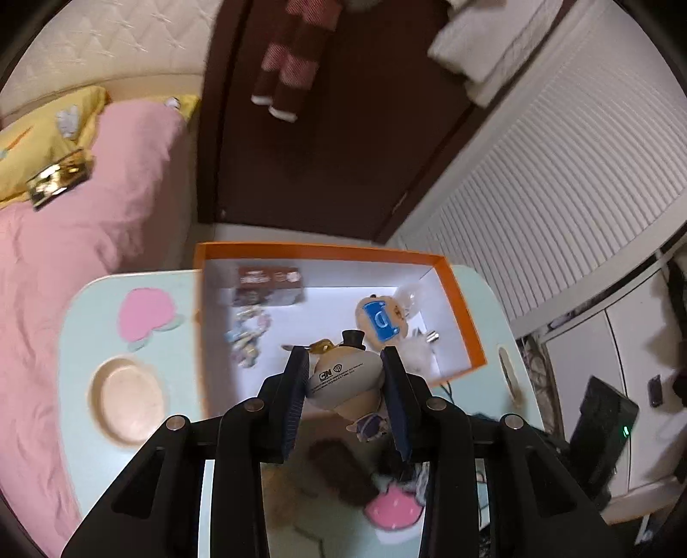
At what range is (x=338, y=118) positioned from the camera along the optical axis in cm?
63.1

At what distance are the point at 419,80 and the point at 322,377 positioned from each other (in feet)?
2.50

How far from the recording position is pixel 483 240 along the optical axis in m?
0.71

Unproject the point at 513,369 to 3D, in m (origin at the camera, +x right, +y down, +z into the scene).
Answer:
(0.267, 0.127, 0.331)

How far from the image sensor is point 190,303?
0.702 ft

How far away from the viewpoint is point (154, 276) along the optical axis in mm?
210

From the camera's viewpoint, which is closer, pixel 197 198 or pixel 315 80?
pixel 315 80

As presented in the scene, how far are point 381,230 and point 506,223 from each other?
0.57 metres

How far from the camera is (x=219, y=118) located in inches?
21.95

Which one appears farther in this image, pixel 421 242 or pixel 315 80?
pixel 421 242

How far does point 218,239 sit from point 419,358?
0.90 meters

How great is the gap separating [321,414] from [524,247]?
66.3 centimetres

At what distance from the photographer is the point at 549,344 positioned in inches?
20.71

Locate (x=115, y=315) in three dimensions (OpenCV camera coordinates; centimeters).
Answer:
(-20.7, 2.6, 17.5)

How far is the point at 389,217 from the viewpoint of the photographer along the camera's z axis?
3.424 feet

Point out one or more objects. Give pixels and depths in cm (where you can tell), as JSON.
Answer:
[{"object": "gold clasp", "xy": [322, 345]}, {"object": "pink cover", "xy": [86, 240]}, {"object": "orange box", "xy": [326, 250], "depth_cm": 21.9}, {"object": "blue bib", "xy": [380, 320], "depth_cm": 24.5}, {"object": "beaded string", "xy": [247, 335]}, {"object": "brown carton", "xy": [270, 286], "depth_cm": 20.7}]

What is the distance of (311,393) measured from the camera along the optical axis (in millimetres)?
104

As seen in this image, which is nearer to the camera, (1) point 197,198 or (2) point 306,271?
(2) point 306,271
